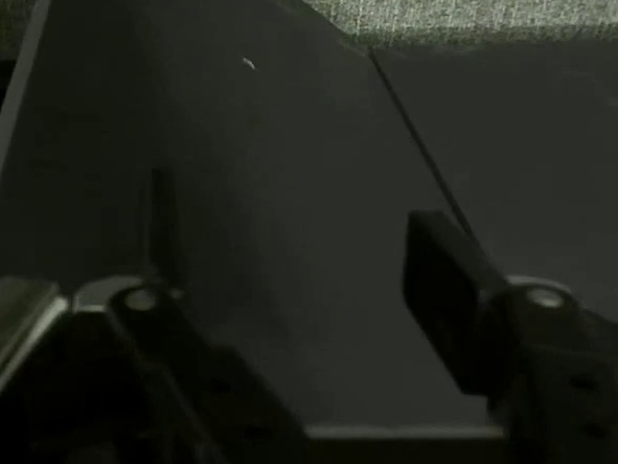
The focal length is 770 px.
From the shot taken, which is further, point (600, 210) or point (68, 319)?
point (600, 210)

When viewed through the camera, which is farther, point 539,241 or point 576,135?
point 576,135

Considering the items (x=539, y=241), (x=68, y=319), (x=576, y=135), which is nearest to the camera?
(x=68, y=319)

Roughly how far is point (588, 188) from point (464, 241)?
42.5 centimetres

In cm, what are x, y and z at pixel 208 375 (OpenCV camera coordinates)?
(-1.3, 1.8, 9.8)

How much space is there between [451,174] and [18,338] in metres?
0.474

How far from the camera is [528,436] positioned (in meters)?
0.099

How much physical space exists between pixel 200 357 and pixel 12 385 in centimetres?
2.5

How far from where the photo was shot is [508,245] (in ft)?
1.618

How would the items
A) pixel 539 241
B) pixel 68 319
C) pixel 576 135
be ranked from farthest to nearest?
pixel 576 135
pixel 539 241
pixel 68 319

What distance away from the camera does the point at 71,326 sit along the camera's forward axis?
120 mm

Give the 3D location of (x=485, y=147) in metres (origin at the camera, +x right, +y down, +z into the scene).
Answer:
(0.126, -0.063, 0.589)

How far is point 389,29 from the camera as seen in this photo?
839 millimetres

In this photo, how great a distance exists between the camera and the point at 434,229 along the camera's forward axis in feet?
0.542

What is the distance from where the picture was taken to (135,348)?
0.369 feet

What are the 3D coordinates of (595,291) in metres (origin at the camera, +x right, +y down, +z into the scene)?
(0.155, 0.032, 0.464)

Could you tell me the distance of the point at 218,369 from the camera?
0.328ft

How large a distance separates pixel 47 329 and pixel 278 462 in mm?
46

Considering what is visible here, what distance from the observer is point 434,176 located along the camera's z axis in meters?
0.564

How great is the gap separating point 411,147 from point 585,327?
1.514 feet

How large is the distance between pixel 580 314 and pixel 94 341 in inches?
3.12

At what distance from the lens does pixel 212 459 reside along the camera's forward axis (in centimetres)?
8.7
